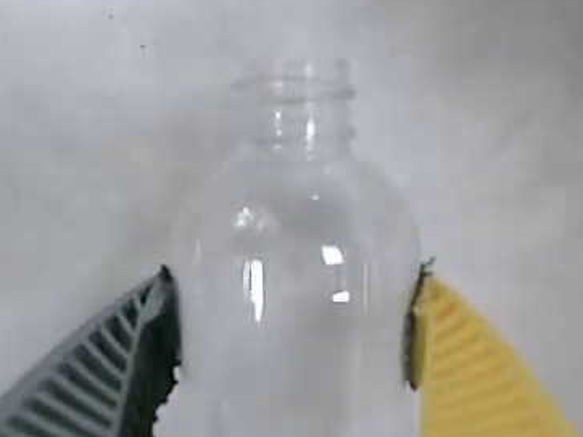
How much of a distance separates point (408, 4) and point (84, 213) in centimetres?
6.7

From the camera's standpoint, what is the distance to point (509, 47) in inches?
4.91

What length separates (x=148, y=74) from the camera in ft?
0.401

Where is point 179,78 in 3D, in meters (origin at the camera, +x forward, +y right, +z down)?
(0.123, -0.019, -0.024)

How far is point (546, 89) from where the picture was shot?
12.8 centimetres

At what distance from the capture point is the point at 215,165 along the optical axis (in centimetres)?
12.7

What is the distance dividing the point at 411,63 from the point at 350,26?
0.012 m

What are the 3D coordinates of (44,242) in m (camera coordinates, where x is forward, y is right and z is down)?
(0.132, -0.045, 0.004)

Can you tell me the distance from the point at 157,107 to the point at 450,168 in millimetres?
53

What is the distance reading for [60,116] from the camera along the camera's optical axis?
0.124 metres

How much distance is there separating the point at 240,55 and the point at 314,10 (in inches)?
0.56

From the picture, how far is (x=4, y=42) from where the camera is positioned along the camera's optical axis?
11.9cm

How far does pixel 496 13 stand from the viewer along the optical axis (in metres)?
0.122

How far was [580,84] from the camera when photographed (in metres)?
0.128

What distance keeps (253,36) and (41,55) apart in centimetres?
3.6

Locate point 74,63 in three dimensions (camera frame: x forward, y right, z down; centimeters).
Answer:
(12.1, -3.7, -2.6)

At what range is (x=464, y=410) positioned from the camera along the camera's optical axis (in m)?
0.100

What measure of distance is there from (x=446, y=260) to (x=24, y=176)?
0.078m
